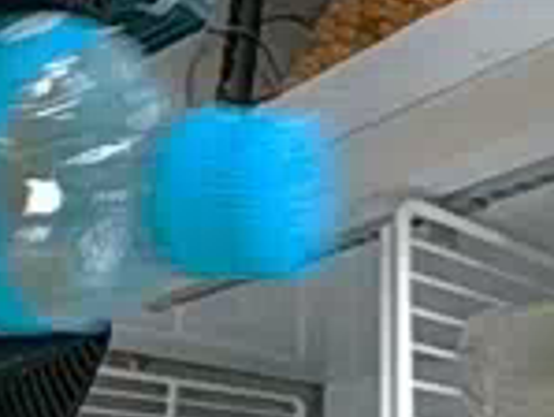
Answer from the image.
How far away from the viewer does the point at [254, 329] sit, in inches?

Looks like 27.7 in.

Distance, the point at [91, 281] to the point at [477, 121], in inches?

I'd say 8.7 in.

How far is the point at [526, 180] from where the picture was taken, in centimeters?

That's 38.1 cm.

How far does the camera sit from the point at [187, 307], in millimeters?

It's 647 mm away.

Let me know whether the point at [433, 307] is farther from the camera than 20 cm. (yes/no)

yes

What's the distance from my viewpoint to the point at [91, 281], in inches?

About 6.1 in from the camera.

